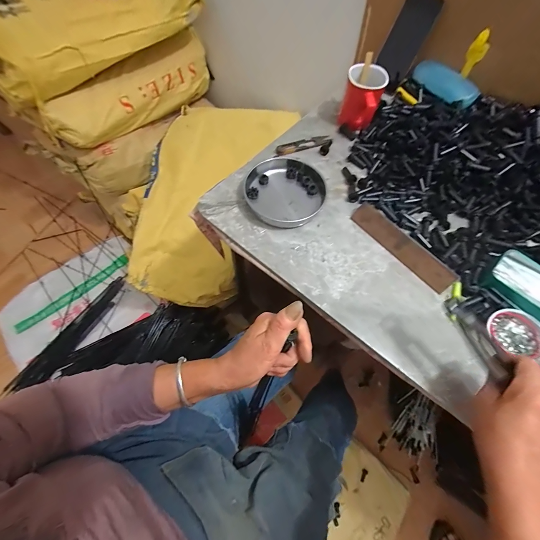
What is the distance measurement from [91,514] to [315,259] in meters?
0.375

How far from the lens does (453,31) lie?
570 millimetres

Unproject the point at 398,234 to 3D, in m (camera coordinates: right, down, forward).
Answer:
(0.207, -0.057, 0.432)

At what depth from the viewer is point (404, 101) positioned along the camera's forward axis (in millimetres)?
625

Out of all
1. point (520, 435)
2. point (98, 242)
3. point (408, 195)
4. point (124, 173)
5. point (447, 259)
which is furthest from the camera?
point (98, 242)

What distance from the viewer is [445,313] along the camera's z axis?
1.309 ft

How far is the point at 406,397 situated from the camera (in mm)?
1057

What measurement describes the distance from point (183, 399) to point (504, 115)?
733 mm

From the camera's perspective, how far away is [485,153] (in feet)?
1.614

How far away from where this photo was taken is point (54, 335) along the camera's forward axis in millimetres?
1185

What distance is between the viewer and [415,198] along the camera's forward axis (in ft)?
1.580

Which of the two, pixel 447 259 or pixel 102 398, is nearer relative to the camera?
pixel 102 398

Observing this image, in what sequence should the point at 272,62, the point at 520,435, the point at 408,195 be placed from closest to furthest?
the point at 520,435, the point at 408,195, the point at 272,62

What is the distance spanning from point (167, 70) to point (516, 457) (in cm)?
138.4

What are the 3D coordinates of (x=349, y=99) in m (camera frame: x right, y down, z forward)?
(0.159, -0.338, 0.534)

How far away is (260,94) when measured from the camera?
124.7 cm

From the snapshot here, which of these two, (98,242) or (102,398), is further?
(98,242)

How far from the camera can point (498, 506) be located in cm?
23.9

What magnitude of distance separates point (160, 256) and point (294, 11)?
104.5 centimetres

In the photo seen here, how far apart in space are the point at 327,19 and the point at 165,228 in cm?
101.8

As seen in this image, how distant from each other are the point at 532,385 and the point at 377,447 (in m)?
0.970

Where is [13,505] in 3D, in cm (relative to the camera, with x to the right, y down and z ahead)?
(-17.9, 16.5, 18.7)
